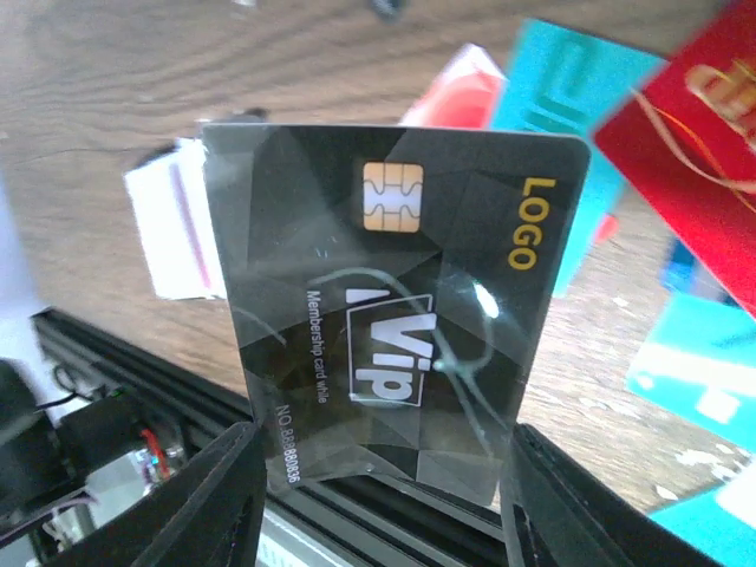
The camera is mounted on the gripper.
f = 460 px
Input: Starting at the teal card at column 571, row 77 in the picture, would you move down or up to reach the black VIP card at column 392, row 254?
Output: Down.
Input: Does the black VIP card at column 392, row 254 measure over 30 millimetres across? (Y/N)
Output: Y.
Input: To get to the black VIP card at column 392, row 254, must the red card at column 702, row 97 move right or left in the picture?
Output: Left.
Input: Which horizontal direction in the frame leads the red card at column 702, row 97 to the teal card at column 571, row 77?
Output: Left.
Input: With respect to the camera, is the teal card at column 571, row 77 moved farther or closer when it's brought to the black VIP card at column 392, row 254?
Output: Closer.
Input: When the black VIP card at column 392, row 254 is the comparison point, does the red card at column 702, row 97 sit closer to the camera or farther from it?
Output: Farther.
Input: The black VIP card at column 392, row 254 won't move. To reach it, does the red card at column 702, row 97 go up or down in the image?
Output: Down.
